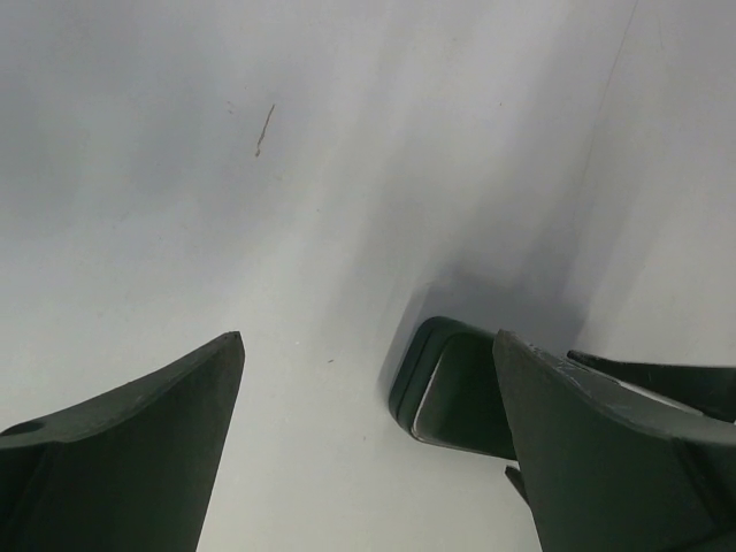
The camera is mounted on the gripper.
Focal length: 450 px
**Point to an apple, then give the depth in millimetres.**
no apple visible

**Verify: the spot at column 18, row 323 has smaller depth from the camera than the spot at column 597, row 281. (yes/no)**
yes

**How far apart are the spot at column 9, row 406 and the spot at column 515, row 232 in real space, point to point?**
270 millimetres

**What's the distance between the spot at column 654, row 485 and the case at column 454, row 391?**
183 millimetres

